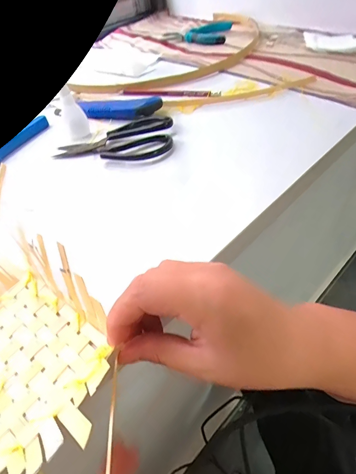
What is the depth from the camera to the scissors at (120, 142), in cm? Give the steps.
Edges: (53, 156), (171, 137)
True size parallel to the image plane: about 15.0 cm
Size in pixels = sqrt((171 - 53)^2 + (156 - 137)^2) = 120 px
Focal length: about 310 px
Depth = focal length * true size / size in pixels = 310 * 15.0 / 120 = 38.8 cm
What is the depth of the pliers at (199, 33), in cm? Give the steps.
Edges: (163, 36), (231, 28)
True size parallel to the image plane: about 13.7 cm
Size in pixels = sqrt((231 - 163)^2 + (36 - 28)^2) = 68 px
Depth = focal length * true size / size in pixels = 310 * 13.7 / 68 = 62.5 cm
